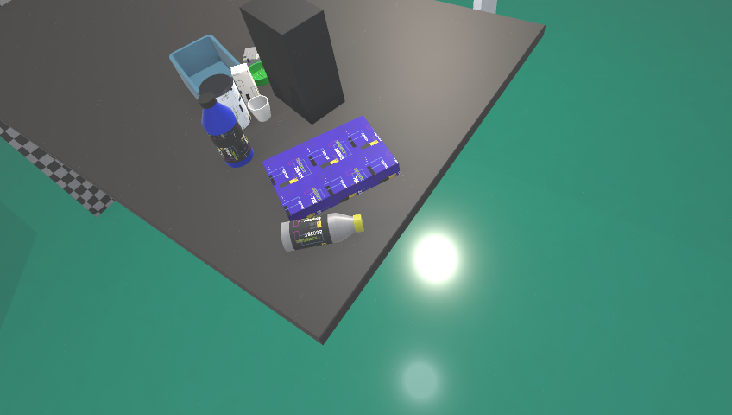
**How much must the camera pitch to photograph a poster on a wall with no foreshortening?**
54 deg.

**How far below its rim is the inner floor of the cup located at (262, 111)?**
0.03 m.

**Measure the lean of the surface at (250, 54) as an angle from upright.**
89 deg.

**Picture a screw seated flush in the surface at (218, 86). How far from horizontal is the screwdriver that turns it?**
90 deg.

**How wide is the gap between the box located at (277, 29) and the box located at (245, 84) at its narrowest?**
0.03 m.

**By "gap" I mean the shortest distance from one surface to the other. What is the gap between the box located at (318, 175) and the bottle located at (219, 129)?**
0.05 m.

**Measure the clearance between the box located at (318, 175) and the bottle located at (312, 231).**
0.01 m.

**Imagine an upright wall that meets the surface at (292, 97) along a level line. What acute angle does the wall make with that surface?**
0 deg.

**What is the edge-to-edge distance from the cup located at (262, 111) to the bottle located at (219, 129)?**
0.07 m.

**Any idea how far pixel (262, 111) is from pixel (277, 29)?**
0.21 m.

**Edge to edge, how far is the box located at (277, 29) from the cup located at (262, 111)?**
0.03 m.

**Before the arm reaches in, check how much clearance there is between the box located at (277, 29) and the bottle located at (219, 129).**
0.13 m.

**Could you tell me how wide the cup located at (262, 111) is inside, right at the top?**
0.04 m.

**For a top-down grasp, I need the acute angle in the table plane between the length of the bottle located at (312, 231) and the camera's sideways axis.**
7 deg.

